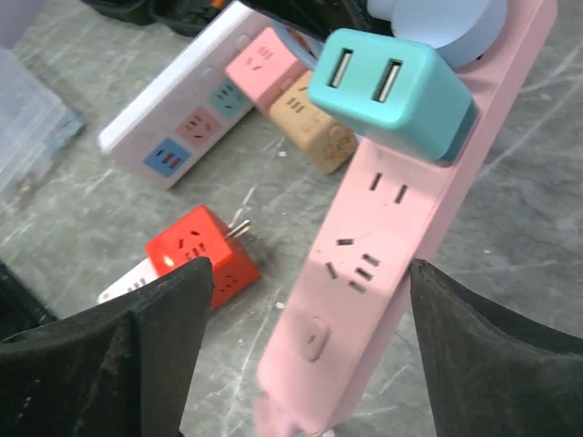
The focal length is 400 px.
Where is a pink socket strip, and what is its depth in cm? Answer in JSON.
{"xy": [399, 198], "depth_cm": 15.2}
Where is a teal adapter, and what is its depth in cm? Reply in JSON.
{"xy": [386, 86], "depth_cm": 11.3}
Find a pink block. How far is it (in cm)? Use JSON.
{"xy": [265, 68], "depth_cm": 33.4}
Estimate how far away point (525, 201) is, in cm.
29.9
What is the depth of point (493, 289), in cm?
28.8
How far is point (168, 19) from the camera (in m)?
0.46
